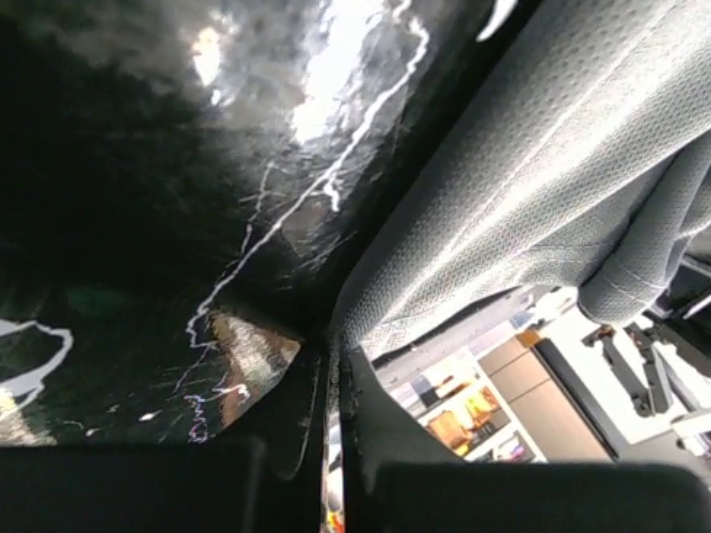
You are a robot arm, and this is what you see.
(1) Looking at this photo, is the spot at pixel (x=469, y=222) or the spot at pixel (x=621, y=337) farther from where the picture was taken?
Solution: The spot at pixel (x=621, y=337).
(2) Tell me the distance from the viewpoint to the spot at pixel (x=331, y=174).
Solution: About 3.0 inches.
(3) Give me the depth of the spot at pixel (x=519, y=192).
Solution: About 4.8 inches.
